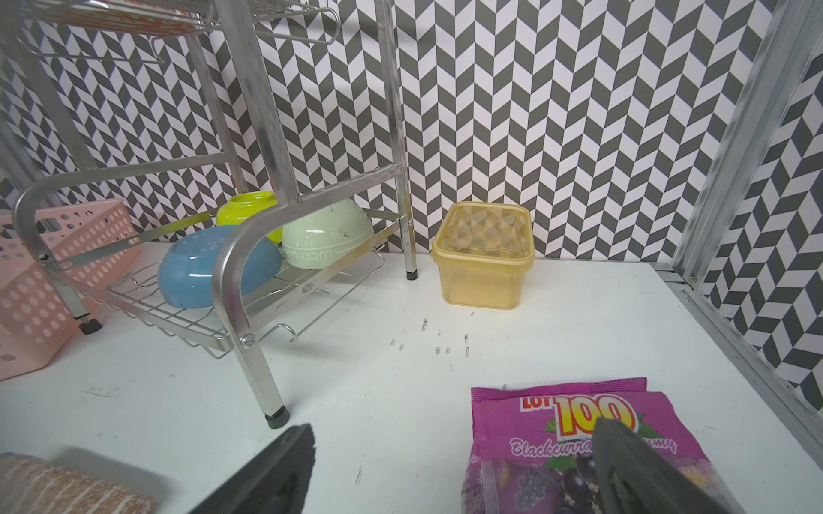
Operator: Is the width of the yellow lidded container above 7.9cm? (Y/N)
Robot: Y
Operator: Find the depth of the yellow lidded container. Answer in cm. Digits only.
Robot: 30.3
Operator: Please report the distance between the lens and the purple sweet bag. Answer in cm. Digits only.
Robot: 16.7
